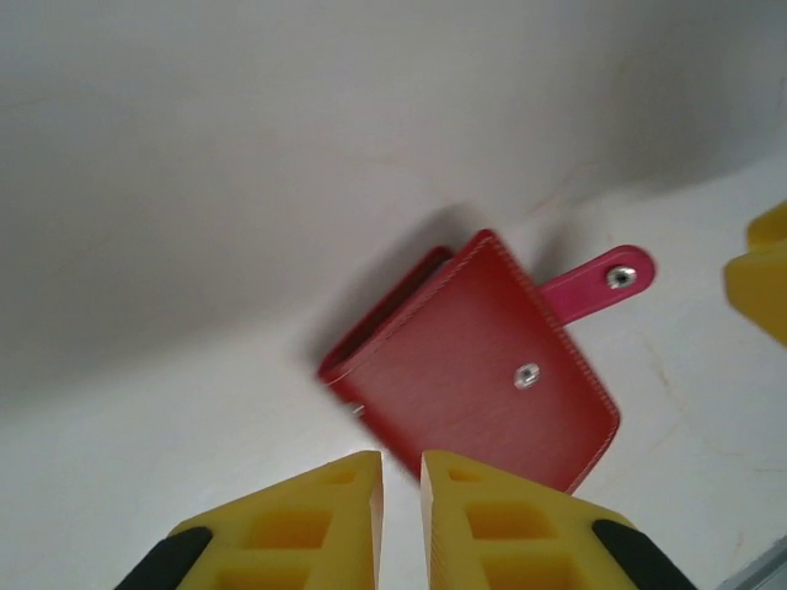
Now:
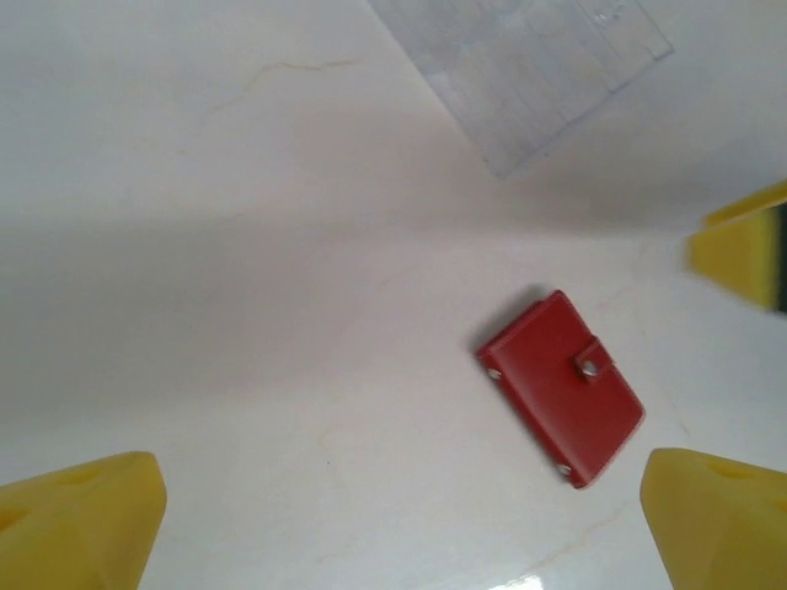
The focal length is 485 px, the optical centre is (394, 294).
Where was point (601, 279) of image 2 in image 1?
[534, 155]
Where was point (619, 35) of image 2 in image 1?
out of view
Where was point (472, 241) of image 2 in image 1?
[257, 131]
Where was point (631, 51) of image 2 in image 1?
out of view
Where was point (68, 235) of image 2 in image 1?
out of view
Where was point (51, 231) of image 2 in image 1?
out of view
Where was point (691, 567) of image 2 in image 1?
on the gripper
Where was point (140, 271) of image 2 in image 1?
out of view
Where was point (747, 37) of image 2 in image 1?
out of view
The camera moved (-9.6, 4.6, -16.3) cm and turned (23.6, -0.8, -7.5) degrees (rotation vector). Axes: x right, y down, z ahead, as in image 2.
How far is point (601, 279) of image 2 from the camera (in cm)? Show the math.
Match in image 1: (534, 155)
Lens distortion: small
Corrected for the turn = (534, 155) rotated by (-23.6, 0.8, 7.5) degrees = (542, 378)
Parallax in y = 378 - 279 = 99 px
Pixels from centre = 378 - 294 = 84 px
Depth = (focal length * move down - pixels from centre * move ahead) / parallax = (485 * 4.6 - 84 * (-16.3)) / 99 = (2231 - (-1369.2)) / 99 = 3600.2 / 99 = 36.4 cm
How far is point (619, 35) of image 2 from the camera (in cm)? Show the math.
Match in image 1: out of view, so can't triangulate
Depth ~ 47.0 cm
